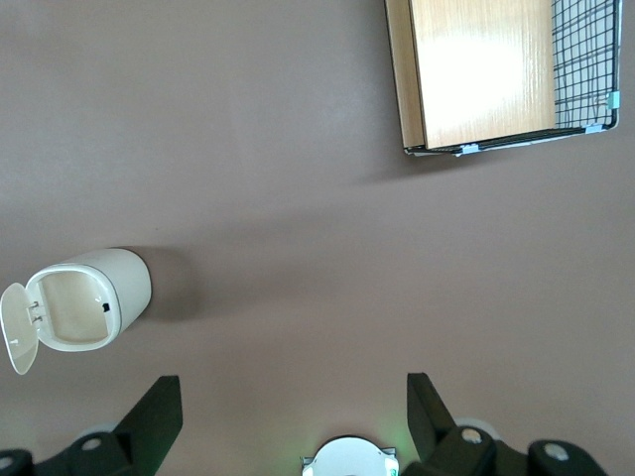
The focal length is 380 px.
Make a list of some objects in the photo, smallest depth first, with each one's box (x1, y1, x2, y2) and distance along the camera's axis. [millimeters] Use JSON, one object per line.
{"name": "light wooden board", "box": [410, 0, 555, 148], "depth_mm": 442}
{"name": "white container with lid", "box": [0, 249, 151, 375], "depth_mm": 560}
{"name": "light wooden board", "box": [386, 0, 424, 148], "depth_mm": 565}

